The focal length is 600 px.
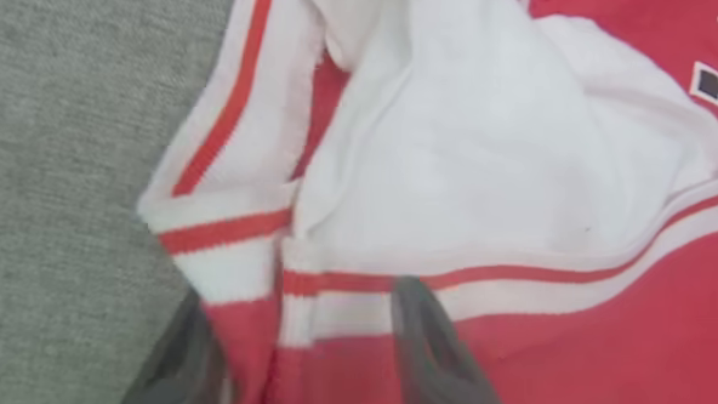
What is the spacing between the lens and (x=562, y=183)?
143 mm

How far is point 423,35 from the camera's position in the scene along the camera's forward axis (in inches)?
4.89

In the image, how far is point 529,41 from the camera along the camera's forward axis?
13.6 cm

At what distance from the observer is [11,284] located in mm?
117

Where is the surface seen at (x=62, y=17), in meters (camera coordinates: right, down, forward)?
(-0.063, -0.039, 0.127)

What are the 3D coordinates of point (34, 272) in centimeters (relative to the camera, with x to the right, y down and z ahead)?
(-6.7, 1.4, 11.9)

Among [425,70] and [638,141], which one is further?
[638,141]

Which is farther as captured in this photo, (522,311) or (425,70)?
(522,311)

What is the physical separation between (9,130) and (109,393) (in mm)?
58

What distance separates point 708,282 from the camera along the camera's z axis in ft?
0.590

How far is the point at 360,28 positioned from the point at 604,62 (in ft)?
0.238

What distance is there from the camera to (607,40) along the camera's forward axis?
0.169m

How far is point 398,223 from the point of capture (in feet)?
0.416

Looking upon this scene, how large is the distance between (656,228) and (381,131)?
0.285 ft

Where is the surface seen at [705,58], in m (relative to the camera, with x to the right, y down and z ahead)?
(0.112, -0.046, 0.198)

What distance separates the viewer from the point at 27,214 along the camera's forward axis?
0.120m

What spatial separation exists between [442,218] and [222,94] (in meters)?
0.055

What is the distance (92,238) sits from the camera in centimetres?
12.3

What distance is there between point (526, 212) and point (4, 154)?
0.114 m

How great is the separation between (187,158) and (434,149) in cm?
5.2

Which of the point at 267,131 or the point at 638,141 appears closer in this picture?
the point at 267,131
